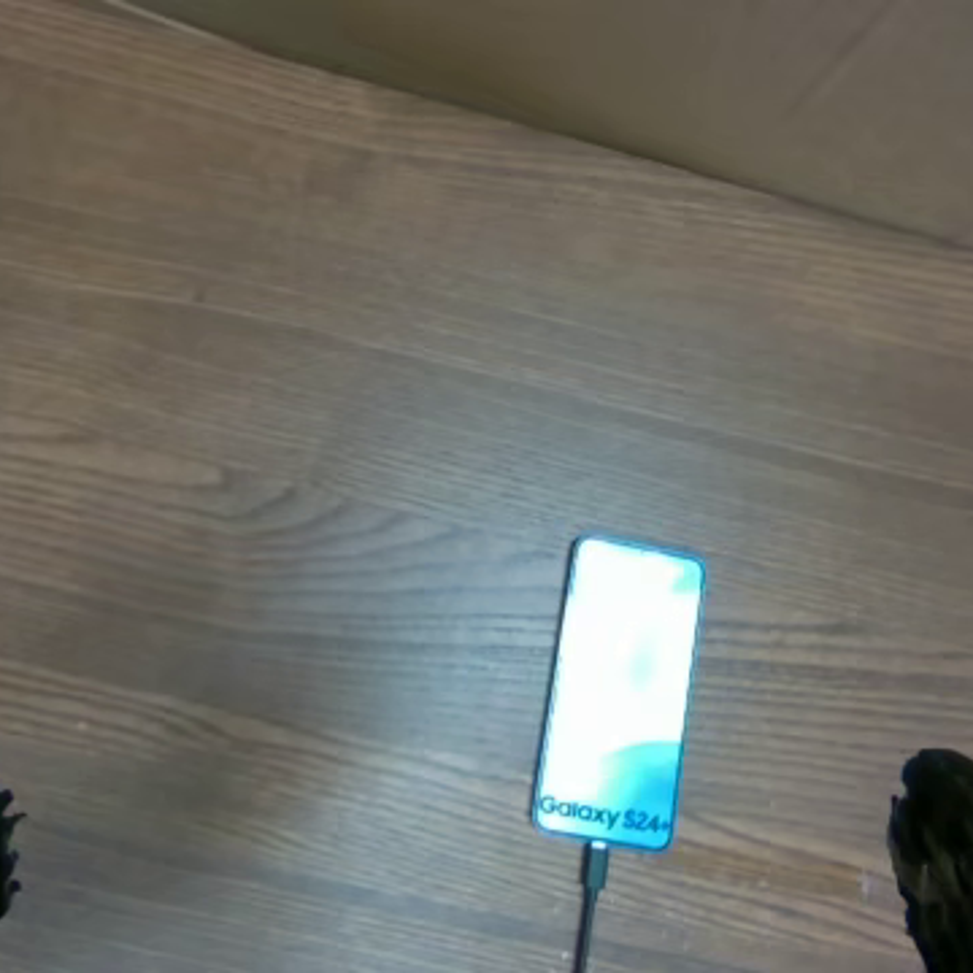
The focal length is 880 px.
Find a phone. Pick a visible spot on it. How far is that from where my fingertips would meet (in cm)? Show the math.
Where the fingertips would meet: at (417, 800), depth ≈ 9.5 cm
Phone: at (636, 582), depth ≈ 48.6 cm
Ahead = object depth - fingertip depth = 48.6 - 9.5 = 39.1 cm
Right of the fingertips ≈ 11.7 cm
Down from the fingertips ≈ 1.8 cm
Total distance = sqrt(ahead^2 + right^2 + down^2) = sqrt(39.1^2 + 11.7^2 + 1.8^2) = 40.9 cm
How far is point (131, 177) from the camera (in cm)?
50.3
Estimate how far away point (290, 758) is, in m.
0.45
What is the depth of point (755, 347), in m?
0.53
